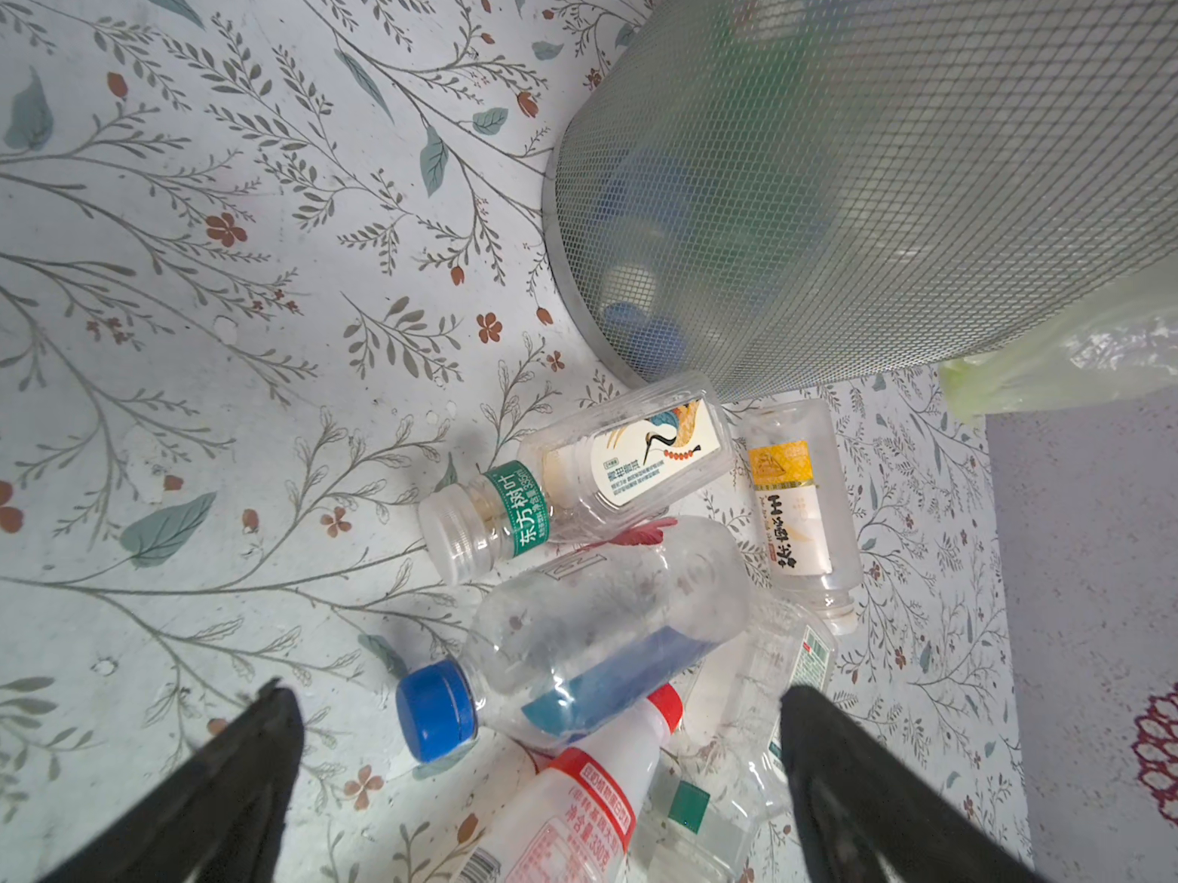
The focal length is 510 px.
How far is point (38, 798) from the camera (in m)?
0.162
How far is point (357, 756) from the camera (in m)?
0.213
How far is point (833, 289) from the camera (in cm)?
21.4
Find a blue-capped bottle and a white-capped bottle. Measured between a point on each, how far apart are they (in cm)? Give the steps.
Blue-capped bottle: pixel (592, 626), depth ≈ 21.2 cm
White-capped bottle: pixel (617, 460), depth ≈ 23.7 cm
Difference across the image ≈ 6.5 cm
Depth difference = 23.7 - 21.2 = 2.5 cm
Total distance = sqrt(difference across the image^2 + depth difference^2) = sqrt(6.5^2 + 2.5^2) = 7.0 cm
